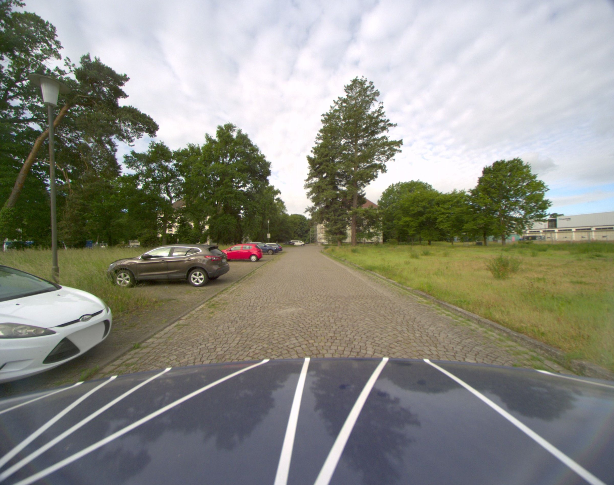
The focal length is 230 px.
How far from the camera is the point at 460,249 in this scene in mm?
27742

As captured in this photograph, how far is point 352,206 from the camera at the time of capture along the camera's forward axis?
44.3m

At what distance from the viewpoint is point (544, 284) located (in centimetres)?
816

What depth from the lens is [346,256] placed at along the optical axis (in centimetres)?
2085

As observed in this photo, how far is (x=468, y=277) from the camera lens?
9.72 m

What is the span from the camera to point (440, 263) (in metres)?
15.0

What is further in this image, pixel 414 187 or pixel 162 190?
pixel 414 187

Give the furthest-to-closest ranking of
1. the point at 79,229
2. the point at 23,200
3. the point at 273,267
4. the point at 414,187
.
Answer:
the point at 414,187
the point at 23,200
the point at 79,229
the point at 273,267

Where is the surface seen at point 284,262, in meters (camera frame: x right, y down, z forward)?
(-1.79, 1.59, 18.22)

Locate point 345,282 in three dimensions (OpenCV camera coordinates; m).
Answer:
(1.51, 1.64, 9.34)

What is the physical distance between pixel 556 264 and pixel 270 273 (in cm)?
1639

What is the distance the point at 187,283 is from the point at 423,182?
221ft

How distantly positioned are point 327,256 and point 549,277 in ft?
58.8

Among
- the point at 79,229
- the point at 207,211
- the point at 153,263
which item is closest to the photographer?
the point at 153,263

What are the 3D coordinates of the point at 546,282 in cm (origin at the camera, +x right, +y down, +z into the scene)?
(865, 144, 835)

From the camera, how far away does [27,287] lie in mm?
3626

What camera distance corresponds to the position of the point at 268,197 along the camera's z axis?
49.4 metres

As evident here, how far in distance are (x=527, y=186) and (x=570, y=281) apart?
26.3 meters

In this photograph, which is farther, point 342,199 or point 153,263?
point 342,199

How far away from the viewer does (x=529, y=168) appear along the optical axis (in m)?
28.8

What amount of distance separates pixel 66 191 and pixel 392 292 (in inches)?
1207

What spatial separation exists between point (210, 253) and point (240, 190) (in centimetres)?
3845

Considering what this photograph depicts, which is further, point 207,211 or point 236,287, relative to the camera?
point 207,211
